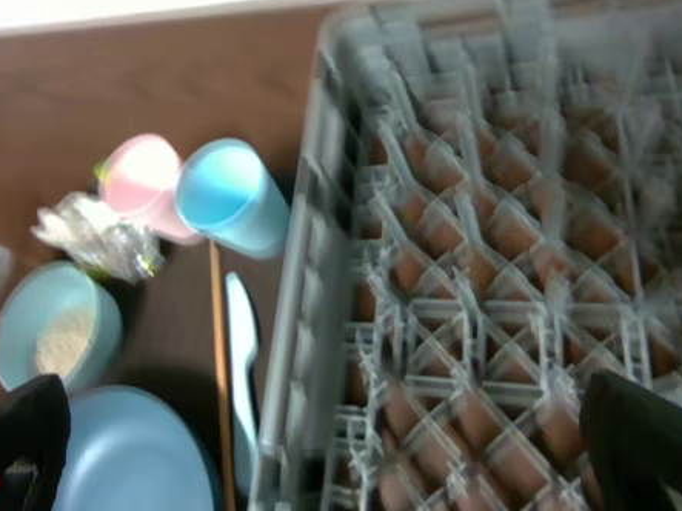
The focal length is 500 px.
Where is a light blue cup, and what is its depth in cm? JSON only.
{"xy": [251, 225], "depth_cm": 38.7}
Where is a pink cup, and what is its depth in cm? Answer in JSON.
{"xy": [142, 166], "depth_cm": 43.8}
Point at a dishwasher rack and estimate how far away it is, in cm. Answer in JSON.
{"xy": [559, 202], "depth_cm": 36.6}
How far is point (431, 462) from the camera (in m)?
0.34
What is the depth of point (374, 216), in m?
0.41
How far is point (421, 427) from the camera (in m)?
0.34
